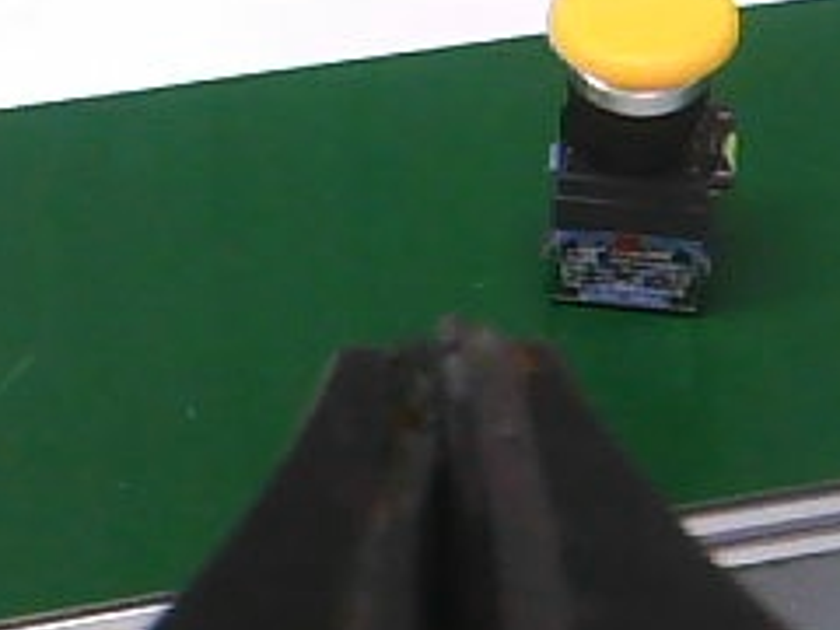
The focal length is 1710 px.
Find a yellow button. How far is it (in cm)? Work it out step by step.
Pixel: (642, 22)
Edges: (551, 22), (736, 22)
Apparent size = 736 - 551 = 185 px
Real size ≈ 3.6 cm
Depth = focal length * real size / apparent size = 1710 * 3.6 / 185 = 33.3 cm
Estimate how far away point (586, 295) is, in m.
0.375
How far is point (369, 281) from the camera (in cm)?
38.7
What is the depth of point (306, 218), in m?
0.403
